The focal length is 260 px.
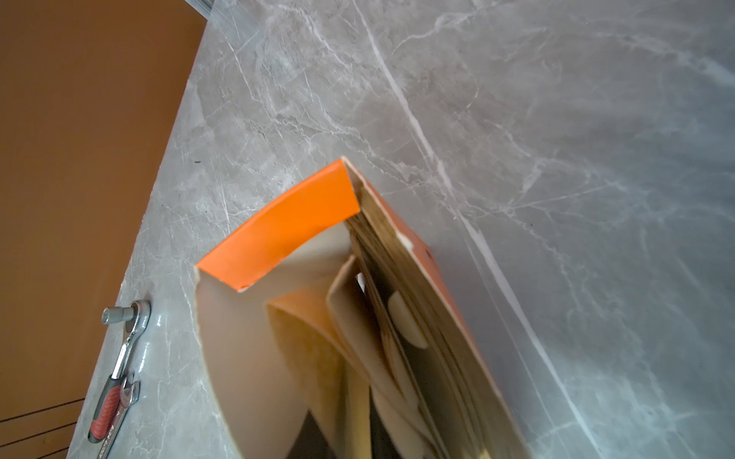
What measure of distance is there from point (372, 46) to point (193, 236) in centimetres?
25.9

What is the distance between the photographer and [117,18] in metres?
0.334

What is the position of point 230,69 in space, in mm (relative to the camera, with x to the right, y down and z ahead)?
(-155, -174, 314)

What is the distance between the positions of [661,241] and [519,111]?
0.086 metres

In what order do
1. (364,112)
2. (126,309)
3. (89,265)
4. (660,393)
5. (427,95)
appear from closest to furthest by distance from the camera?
(660,393), (427,95), (364,112), (126,309), (89,265)

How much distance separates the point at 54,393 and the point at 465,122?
622 mm

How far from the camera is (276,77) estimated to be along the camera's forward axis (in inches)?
10.47

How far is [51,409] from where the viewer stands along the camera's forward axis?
37.6cm

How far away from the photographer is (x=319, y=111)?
0.227 meters

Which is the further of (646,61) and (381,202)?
(646,61)

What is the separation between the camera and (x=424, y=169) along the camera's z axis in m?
0.170

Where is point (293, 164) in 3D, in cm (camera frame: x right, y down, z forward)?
(-5.8, -4.8, 23.1)

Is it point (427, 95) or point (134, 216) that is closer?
point (427, 95)

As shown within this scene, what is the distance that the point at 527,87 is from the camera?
0.149 m

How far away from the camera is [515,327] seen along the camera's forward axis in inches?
5.18

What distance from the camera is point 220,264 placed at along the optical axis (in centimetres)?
7.4

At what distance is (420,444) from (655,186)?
0.146 meters
